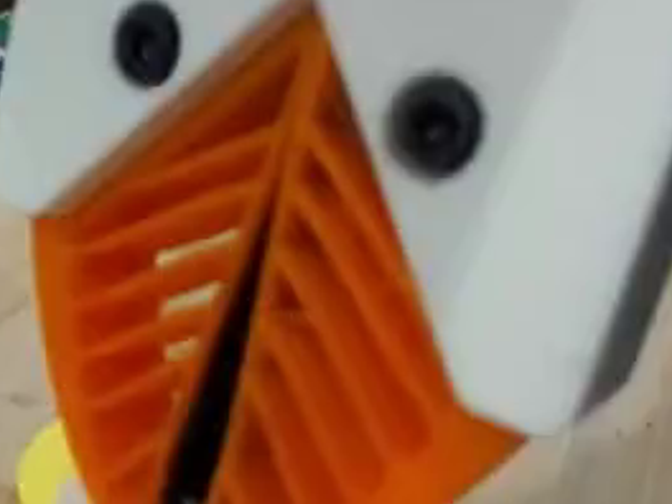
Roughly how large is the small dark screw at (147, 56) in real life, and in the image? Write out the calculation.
Real size ≈ 1.2 cm
Endpoints: (147, 1), (147, 87)
Size in pixels = 87 - 1 = 86 px
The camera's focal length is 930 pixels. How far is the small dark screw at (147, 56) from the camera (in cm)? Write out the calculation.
Distance from the camera = focal length * real size / size in pixels = 930 * 1.2 / 86 = 13.0 cm
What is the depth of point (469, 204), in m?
0.108
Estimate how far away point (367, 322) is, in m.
0.130
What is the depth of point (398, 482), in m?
0.126
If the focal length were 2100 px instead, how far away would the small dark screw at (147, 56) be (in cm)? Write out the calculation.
Distance from the camera = focal length * real size / size in pixels = 2100 * 1.2 / 86 = 29.3 cm
